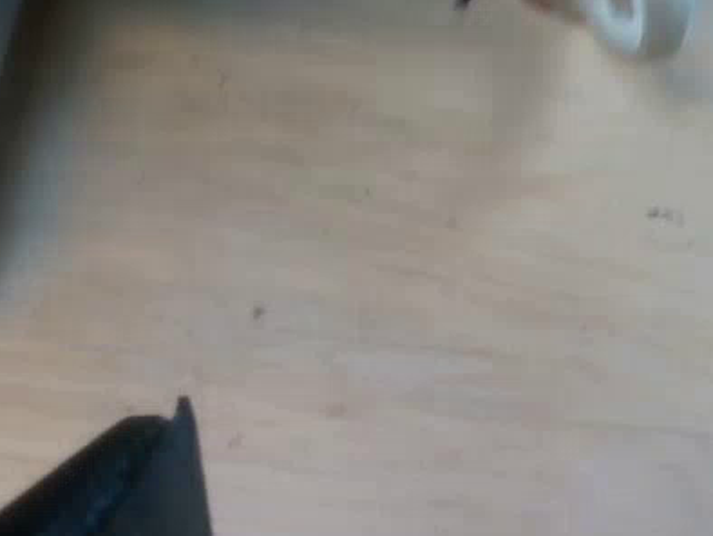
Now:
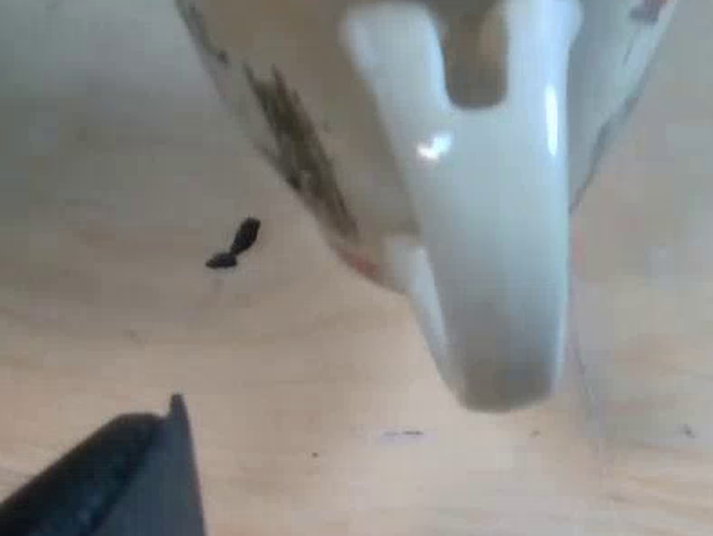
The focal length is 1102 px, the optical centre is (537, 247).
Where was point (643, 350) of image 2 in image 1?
[692, 45]
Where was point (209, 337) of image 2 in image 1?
[458, 41]
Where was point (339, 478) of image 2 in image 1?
[542, 112]
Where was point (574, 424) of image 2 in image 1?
[659, 84]
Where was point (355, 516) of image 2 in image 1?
[554, 129]
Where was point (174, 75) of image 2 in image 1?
out of view
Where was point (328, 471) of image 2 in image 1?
[536, 108]
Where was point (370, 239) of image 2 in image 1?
out of view
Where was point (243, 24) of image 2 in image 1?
out of view
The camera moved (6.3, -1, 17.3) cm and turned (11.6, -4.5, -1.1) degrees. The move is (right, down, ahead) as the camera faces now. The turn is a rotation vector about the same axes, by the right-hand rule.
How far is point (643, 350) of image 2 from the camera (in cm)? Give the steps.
In image 1: (692, 45)
Lens distortion: small
Corrected for the turn = (692, 45) rotated by (-11.6, 4.5, 1.1) degrees = (780, 273)
Parallax in x = 780 − 643 = 137 px
Pixels from centre = 780 − 537 = 243 px
Depth = (focal length × move right − pixels from centre × move ahead) ÷ parallax = (1102 × 6.3 − 243 × 17.3) ÷ 137 = (6942.6 − 4203.9) ÷ 137 = 2738.7 ÷ 137 = 20.0 cm
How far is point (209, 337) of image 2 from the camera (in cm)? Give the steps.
In image 1: (458, 41)
Lens distortion: small
Corrected for the turn = (458, 41) rotated by (-11.6, 4.5, 1.1) degrees = (547, 266)
Parallax in x = 547 − 209 = 338 px
Pixels from centre = 547 − 537 = 10 px
Depth = (focal length × move right − pixels from centre × move ahead) ÷ parallax = (1102 × 6.3 − 10 × 17.3) ÷ 338 = (6942.6 − 173) ÷ 338 = 6769.6 ÷ 338 = 20.0 cm
